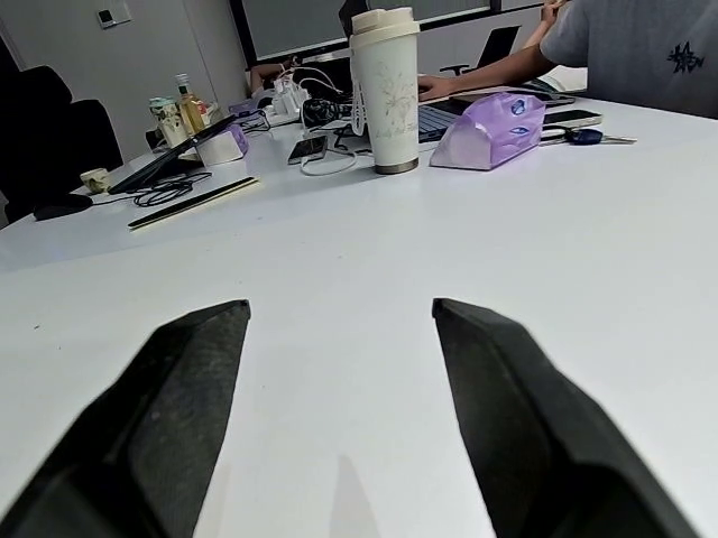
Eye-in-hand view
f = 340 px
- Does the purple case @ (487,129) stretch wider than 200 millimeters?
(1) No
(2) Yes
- 1
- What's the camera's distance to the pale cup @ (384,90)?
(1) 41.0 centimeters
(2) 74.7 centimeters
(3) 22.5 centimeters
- 1
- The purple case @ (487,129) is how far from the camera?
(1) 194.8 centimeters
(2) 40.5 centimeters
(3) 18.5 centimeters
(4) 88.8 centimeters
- 2
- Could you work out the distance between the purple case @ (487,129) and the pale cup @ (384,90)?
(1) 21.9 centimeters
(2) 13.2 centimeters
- 2
